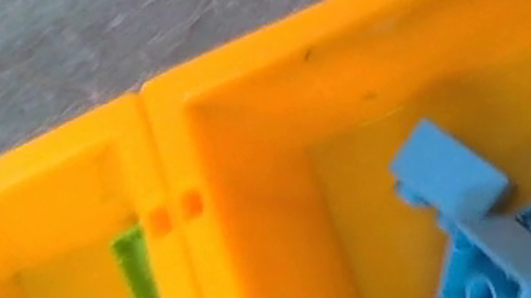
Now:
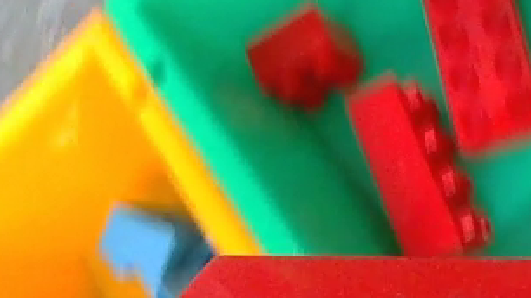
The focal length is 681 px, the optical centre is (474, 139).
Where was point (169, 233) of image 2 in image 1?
[497, 179]
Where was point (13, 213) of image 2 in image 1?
[306, 94]
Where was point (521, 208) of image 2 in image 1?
out of view
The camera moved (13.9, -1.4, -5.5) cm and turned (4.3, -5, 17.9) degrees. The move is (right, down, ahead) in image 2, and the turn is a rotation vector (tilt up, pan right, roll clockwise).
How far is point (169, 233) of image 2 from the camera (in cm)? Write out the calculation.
Match in image 1: (497, 179)
Lens distortion: small
Corrected for the turn = (497, 179) rotated by (-4.3, 5, -17.9) degrees = (576, 212)
Parallax in x = 576 - 169 = 407 px
Pixels from centre = 576 - 474 = 102 px
Depth = (focal length · move right - pixels from centre · move ahead) / parallax = (681 · 13.9 - 102 · (-5.5)) / 407 = (9465.9 - (-561)) / 407 = 10026.9 / 407 = 24.6 cm
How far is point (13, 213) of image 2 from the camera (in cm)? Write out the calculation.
Match in image 1: (306, 94)
Lens distortion: too large to triangulate
Depth by eye ≈ 24.6 cm
